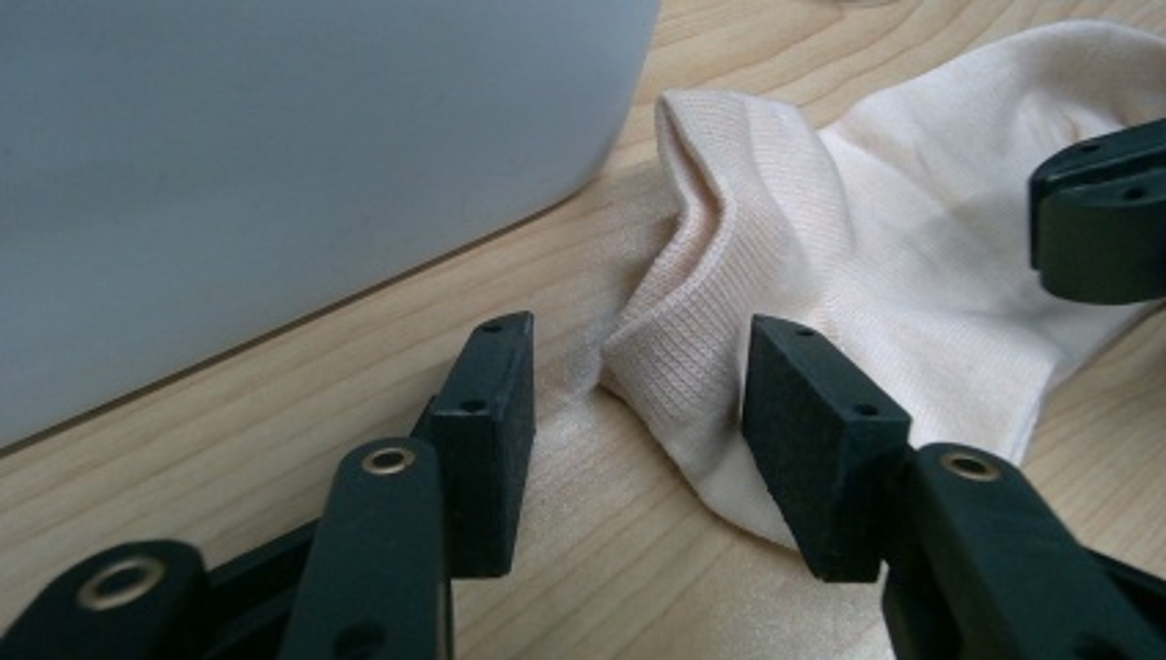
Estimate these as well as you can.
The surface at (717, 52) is 0.0 inches above the table.
